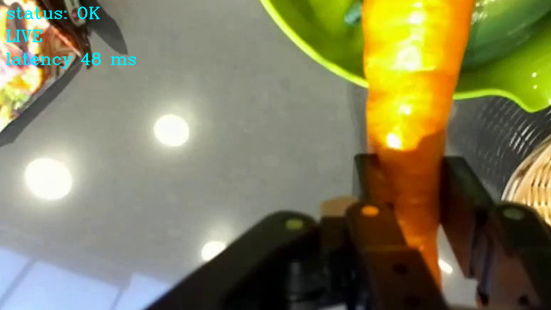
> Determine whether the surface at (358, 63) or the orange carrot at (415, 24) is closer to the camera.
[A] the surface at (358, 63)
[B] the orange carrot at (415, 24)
B
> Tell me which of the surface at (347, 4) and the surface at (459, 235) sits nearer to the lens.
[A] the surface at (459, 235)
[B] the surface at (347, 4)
A
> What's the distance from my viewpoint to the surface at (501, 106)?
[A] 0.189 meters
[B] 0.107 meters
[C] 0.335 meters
C
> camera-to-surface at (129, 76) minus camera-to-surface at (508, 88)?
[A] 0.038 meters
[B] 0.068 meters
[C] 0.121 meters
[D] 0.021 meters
C
